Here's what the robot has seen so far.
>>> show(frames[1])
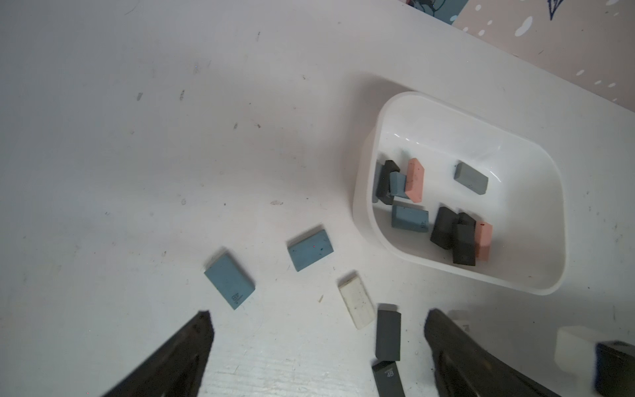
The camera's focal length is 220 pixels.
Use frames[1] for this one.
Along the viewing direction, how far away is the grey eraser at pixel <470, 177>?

29.9cm

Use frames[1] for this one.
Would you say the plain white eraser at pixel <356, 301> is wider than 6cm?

No

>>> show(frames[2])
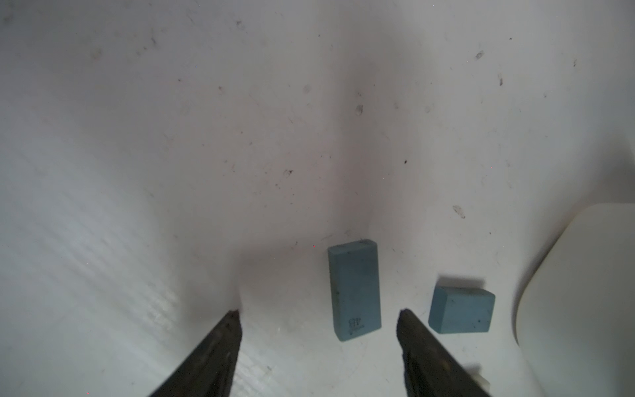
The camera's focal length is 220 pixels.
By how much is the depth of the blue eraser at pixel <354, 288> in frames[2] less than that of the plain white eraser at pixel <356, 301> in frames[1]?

12.2cm

